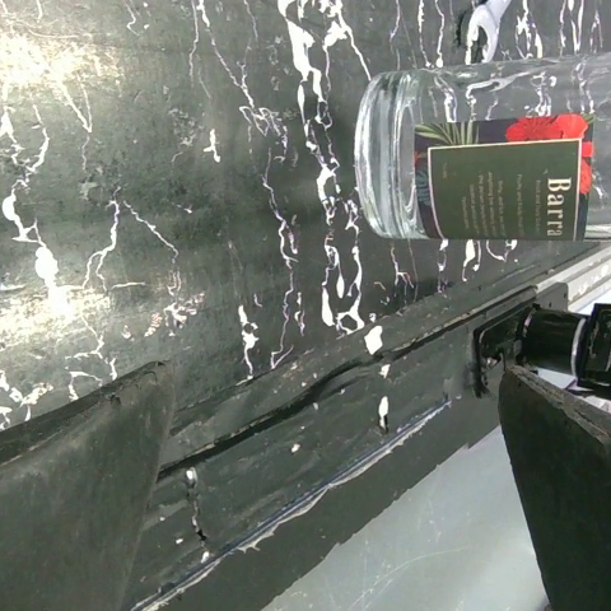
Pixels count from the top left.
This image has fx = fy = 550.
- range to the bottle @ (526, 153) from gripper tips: 0.149 meters.
